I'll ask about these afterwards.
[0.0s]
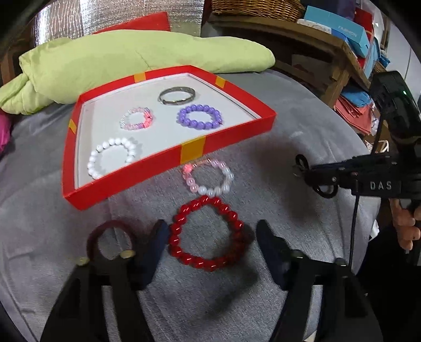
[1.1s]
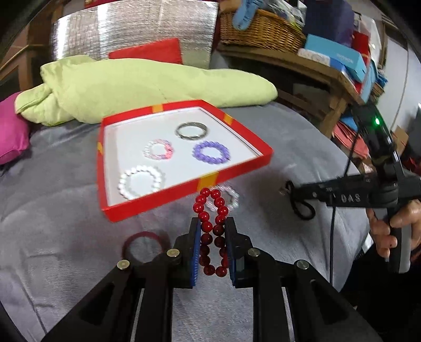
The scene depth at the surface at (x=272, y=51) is 0.502 metres.
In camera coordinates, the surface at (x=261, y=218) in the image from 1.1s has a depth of 0.197 metres.
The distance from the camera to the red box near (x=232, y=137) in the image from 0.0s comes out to 0.176 metres.
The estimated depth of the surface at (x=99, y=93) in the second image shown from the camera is 0.273 metres.
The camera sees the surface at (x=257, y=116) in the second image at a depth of 0.445 metres.
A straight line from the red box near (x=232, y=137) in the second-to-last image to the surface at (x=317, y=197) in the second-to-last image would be 0.124 metres long.
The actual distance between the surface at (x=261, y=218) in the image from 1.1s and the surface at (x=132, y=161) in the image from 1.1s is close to 0.212 metres.
